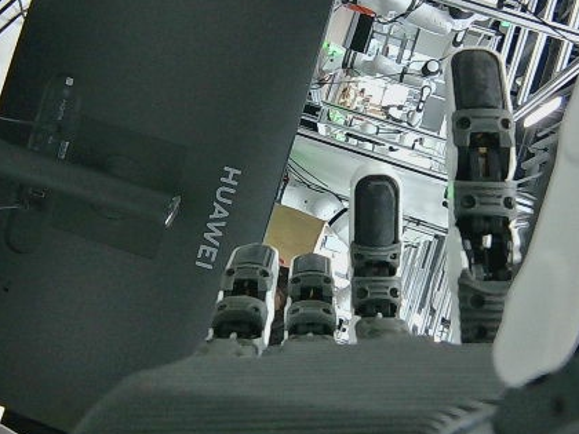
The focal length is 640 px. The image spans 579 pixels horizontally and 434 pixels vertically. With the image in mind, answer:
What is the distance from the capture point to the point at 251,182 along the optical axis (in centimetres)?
64.9

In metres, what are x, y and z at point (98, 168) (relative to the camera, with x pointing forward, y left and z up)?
(0.673, 0.197, 0.050)

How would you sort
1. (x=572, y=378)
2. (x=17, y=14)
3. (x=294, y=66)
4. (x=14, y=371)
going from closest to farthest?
(x=572, y=378), (x=294, y=66), (x=14, y=371), (x=17, y=14)

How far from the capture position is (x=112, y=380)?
2.209 ft

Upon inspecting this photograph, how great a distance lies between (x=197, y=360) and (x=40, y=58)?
0.653 meters

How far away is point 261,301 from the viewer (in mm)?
194

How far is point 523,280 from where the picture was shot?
81mm

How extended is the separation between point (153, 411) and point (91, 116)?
630 mm

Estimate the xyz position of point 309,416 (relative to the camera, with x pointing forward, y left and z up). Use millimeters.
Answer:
(81, -3, -25)

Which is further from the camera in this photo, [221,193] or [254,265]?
[221,193]

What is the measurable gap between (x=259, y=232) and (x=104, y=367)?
212 mm

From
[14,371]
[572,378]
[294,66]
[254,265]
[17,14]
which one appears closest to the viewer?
[572,378]

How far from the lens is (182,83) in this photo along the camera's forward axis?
659 mm

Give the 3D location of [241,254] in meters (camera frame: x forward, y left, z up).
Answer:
(0.219, 0.016, -0.012)

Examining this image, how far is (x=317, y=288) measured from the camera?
21.3cm

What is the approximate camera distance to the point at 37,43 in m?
0.685

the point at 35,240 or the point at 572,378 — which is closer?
the point at 572,378

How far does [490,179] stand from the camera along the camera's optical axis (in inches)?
6.79

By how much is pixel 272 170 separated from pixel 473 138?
18.78 inches

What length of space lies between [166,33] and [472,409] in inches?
25.19

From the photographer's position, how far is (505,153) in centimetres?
17.4

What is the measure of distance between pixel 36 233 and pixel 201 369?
0.638m
